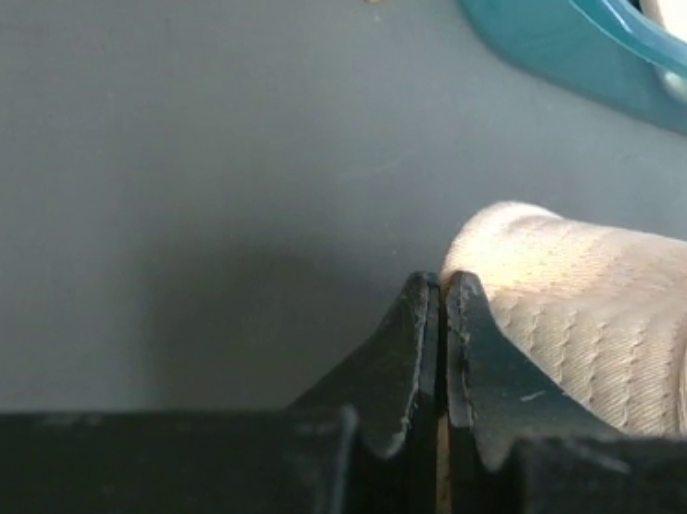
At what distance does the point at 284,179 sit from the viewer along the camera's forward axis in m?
0.267

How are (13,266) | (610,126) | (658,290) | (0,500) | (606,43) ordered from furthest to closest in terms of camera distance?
1. (610,126)
2. (606,43)
3. (13,266)
4. (658,290)
5. (0,500)

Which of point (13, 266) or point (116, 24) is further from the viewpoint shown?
point (116, 24)

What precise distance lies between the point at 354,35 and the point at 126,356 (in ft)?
0.513

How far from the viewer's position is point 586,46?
0.980 feet

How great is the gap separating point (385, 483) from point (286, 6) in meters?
0.262

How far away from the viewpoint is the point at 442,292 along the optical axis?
13.4 cm

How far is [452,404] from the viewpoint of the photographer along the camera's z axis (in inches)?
3.36

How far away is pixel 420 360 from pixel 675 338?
0.215 ft

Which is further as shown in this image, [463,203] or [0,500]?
[463,203]

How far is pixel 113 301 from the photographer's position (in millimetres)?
229

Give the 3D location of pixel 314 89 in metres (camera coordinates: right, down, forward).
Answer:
(-0.011, -0.066, 0.282)

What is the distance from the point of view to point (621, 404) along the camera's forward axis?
13.4 cm

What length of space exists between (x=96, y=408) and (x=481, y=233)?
12.9 cm

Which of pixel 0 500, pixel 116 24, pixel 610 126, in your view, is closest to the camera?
pixel 0 500

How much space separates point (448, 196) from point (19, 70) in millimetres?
167

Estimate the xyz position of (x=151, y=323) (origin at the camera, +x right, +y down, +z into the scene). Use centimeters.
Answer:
(-5.8, 2.0, 23.4)

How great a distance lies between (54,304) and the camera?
0.220 metres

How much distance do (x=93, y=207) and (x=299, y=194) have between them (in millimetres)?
72

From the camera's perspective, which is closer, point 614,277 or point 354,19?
point 614,277

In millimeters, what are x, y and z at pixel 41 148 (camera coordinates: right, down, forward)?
(-90, -33, 226)

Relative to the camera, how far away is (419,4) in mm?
320

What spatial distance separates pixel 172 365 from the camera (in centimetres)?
23.5
